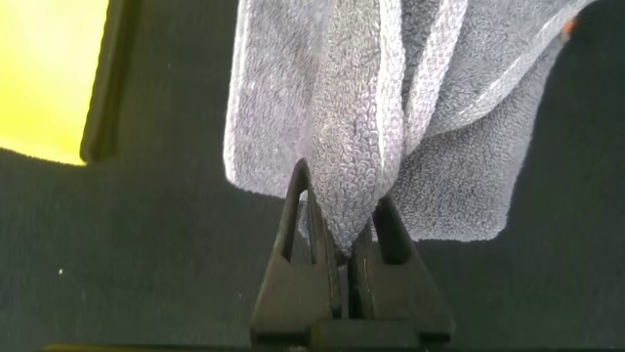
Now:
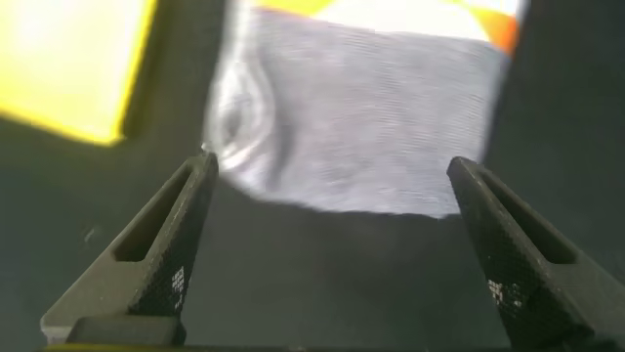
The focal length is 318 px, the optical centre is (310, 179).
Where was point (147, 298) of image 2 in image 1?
on the gripper
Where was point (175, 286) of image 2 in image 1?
on the gripper
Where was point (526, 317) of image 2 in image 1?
on the gripper
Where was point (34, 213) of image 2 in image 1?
out of view
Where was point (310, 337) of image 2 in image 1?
out of view
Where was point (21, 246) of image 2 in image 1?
out of view
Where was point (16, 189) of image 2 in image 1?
out of view
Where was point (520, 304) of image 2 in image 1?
on the gripper
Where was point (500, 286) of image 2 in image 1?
on the gripper
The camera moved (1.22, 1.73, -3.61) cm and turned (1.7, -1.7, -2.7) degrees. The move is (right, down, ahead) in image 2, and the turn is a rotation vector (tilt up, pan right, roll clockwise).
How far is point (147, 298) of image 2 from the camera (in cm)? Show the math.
In image 1: it moves with the camera, so can't triangulate
Depth by eye: about 7.2 cm
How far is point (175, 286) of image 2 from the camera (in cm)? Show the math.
In image 1: it moves with the camera, so can't triangulate
Depth by eye: about 8.7 cm
